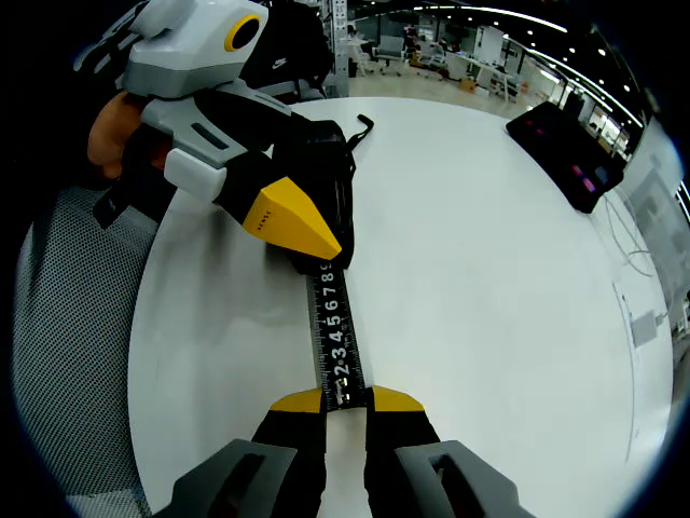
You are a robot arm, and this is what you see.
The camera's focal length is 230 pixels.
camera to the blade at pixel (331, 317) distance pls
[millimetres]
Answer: 124 millimetres.
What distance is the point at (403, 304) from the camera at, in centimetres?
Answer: 15.0 centimetres.
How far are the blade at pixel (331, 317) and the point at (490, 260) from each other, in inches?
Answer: 5.5 inches.
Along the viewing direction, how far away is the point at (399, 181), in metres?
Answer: 0.207 metres.
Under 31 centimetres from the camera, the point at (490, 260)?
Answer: Yes.
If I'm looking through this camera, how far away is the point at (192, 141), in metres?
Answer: 0.085 metres.
